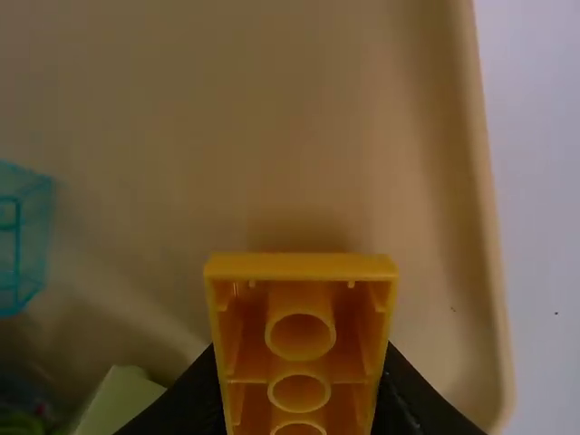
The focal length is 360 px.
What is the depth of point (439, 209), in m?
0.08
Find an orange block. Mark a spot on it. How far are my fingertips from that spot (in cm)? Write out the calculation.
Where the fingertips would meet: at (299, 349), depth ≈ 9.5 cm
Orange block: at (301, 321), depth ≈ 6.8 cm
Ahead = object depth - fingertip depth = 6.8 - 9.5 = -2.7 cm
Right of the fingertips ≈ 0.0 cm
Down from the fingertips ≈ -1.5 cm
Total distance = √(ahead² + right² + down²) = √((-2.7)² + 0.0² + (-1.5)²) = 3.1 cm
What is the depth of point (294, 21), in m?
0.06
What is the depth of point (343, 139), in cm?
7.1
